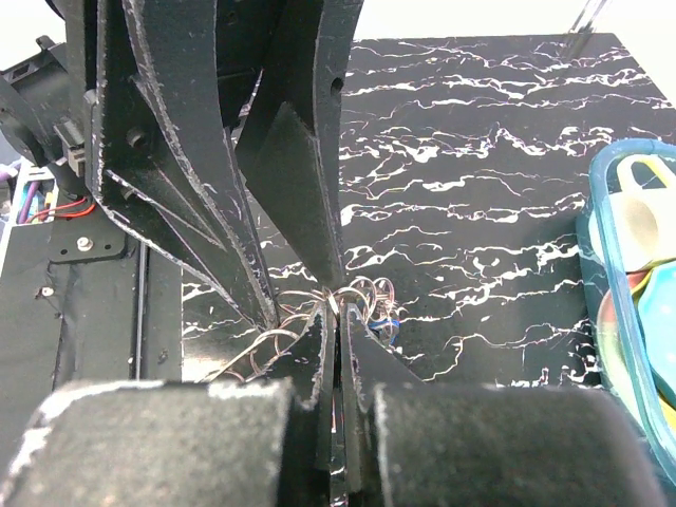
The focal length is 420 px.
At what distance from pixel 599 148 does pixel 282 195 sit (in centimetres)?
53.8

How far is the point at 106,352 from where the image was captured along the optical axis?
0.361m

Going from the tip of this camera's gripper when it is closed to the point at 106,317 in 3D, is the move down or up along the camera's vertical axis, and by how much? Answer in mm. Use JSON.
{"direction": "down", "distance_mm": 35}

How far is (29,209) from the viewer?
42.7 cm

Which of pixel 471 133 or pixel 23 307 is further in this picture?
pixel 471 133

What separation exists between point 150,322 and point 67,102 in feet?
0.651

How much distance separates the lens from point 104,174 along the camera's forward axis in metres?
0.138

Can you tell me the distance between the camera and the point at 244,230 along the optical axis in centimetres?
13.4

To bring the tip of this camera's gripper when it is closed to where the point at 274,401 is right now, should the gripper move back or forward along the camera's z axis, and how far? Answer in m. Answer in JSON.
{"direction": "back", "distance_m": 0.109}

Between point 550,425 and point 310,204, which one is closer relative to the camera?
point 550,425

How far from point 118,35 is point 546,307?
0.431 m

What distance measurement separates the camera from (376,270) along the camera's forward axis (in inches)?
16.77

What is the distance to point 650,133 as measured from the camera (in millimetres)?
571

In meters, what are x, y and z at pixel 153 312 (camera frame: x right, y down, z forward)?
(-0.178, 0.051, 0.388)

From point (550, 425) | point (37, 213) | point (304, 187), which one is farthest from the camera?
point (37, 213)

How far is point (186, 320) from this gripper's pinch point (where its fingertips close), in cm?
27.7

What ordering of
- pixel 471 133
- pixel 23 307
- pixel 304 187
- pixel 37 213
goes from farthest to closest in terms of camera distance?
pixel 471 133 > pixel 37 213 > pixel 23 307 > pixel 304 187

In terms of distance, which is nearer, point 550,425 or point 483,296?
point 550,425

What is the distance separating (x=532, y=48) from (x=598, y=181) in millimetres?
360

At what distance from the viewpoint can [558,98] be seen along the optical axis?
0.592 metres

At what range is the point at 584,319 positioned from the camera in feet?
1.376

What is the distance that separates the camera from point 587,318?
420mm

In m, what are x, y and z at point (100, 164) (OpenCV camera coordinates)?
(-0.078, -0.030, 0.132)

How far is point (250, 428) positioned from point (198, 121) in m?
0.095

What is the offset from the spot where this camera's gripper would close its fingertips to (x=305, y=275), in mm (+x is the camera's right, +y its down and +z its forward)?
(-35, -2, 268)

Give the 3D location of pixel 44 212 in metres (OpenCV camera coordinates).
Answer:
(-0.307, -0.047, 0.422)

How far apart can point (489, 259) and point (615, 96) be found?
380 mm
